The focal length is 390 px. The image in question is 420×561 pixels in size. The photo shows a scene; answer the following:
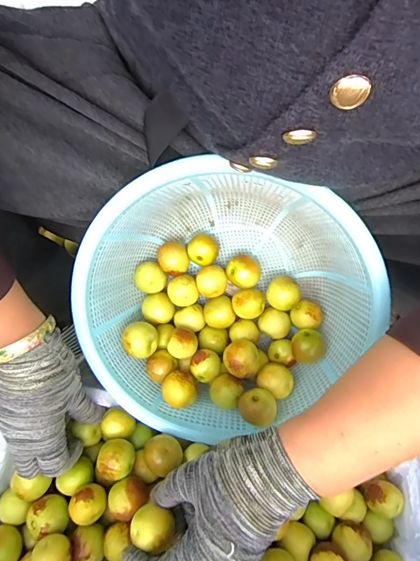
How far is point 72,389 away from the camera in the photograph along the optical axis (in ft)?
1.129

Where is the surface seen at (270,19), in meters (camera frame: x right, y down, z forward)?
(0.025, -0.106, 0.157)

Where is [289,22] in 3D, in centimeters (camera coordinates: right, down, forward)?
(3.2, -10.5, 15.6)

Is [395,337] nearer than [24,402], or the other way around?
[395,337]

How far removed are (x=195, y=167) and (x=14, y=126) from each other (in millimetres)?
140

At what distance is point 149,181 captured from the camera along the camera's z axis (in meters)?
0.319

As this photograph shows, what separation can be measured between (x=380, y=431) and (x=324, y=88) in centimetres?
19.8

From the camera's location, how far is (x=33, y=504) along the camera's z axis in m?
0.359

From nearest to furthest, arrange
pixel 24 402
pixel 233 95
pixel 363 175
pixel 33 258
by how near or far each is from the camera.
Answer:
pixel 233 95 < pixel 363 175 < pixel 24 402 < pixel 33 258

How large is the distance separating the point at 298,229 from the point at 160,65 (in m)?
0.201

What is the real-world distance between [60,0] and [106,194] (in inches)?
24.87

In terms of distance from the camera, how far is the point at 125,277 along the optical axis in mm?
404

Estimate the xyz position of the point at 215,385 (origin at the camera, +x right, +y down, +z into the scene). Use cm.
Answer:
(0.5, 10.4, 38.4)

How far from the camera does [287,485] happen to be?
0.250m

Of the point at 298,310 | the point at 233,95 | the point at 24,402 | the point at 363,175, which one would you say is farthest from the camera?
the point at 298,310

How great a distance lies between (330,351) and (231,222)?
16.5 centimetres

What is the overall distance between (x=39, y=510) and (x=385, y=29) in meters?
0.431

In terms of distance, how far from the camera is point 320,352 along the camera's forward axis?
38.4 cm

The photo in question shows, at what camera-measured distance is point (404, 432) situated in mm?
235

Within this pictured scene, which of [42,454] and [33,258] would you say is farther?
[33,258]

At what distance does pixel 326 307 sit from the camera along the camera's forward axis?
404 millimetres

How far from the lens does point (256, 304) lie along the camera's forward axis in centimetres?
39.2

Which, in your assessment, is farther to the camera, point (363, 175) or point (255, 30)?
point (363, 175)
